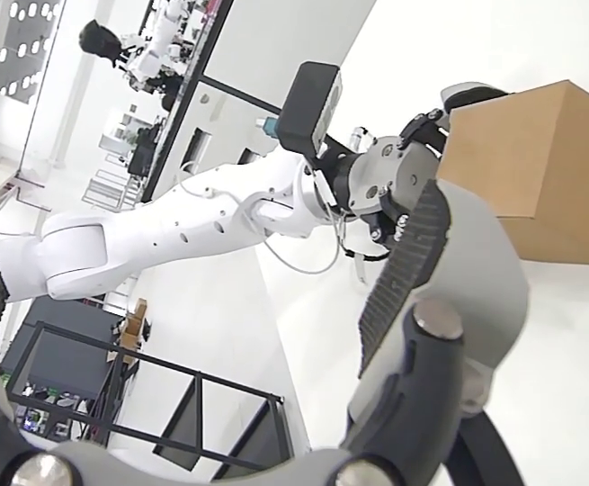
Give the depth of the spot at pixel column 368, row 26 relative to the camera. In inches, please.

28.5

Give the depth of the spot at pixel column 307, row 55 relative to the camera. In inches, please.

38.9

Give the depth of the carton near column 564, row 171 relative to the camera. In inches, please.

9.6

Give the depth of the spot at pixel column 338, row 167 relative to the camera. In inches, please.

16.2

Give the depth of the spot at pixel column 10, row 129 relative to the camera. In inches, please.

217.3

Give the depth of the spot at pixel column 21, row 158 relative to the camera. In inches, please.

225.2

